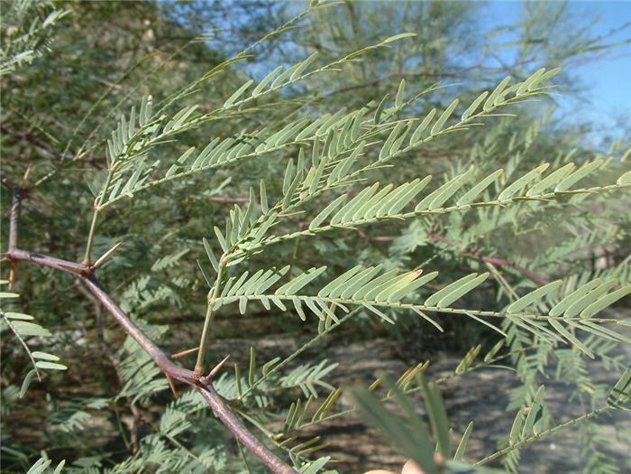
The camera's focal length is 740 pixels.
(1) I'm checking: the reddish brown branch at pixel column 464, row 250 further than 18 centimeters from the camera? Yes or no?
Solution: Yes.
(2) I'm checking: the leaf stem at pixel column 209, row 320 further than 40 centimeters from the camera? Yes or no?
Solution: No.
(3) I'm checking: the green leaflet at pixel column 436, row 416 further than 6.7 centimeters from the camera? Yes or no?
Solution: Yes.
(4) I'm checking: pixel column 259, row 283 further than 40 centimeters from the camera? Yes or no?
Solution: No.
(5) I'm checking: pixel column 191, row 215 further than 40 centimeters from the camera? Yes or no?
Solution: Yes.
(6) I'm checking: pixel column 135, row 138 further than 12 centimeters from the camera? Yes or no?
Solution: Yes.
